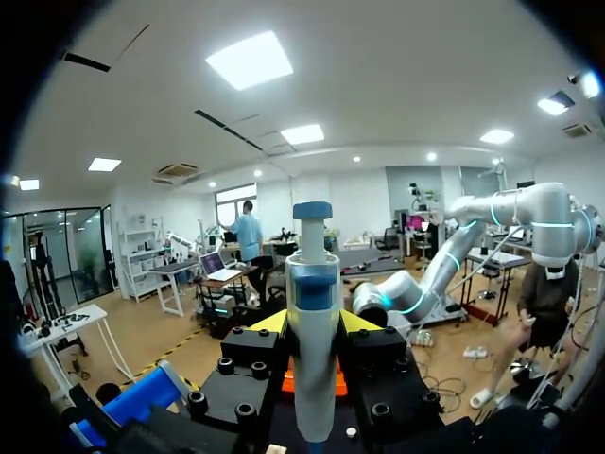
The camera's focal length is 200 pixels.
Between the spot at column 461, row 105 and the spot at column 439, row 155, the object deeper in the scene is the spot at column 439, row 155.
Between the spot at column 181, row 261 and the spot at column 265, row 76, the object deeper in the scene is the spot at column 181, row 261.
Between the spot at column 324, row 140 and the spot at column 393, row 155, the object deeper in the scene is the spot at column 393, row 155.
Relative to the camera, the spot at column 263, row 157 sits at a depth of 3.79 m.
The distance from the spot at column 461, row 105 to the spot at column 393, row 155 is 2.34 m.
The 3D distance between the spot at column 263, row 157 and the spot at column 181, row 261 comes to 2.57 m.
